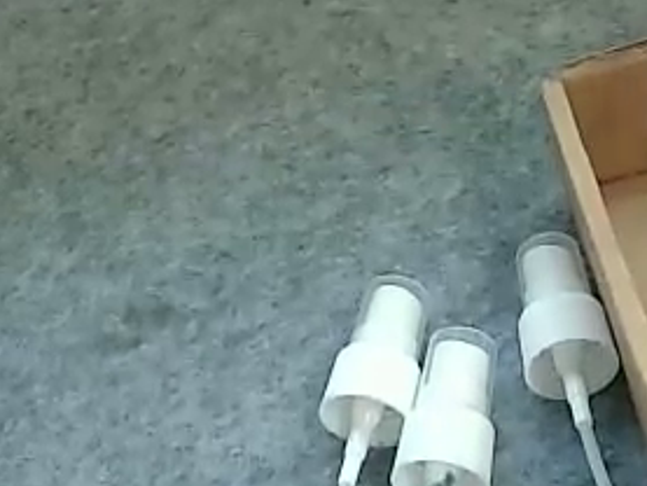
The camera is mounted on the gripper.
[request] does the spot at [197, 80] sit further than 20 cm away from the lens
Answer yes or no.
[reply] Yes
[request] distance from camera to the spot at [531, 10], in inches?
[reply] 14.2 in
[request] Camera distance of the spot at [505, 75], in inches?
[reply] 13.5 in
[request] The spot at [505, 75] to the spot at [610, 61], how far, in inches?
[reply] 2.9 in
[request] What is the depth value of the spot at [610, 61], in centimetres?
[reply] 27.1 cm
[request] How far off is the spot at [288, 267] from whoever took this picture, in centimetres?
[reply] 31.3 cm
